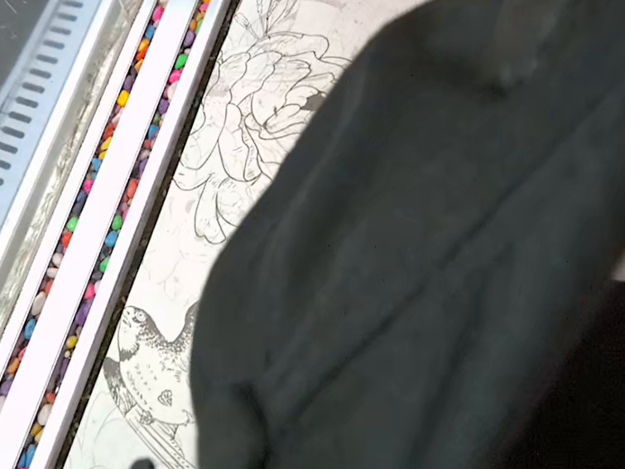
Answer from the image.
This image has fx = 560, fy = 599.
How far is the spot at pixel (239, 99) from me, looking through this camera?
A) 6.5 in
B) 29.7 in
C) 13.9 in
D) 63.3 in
C
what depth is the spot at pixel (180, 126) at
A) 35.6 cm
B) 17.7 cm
A
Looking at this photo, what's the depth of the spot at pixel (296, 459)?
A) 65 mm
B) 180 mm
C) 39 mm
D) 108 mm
A
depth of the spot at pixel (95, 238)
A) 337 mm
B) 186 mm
A
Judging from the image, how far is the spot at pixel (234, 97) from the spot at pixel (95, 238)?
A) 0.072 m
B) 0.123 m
B
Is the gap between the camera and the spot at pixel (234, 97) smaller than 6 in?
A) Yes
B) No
B
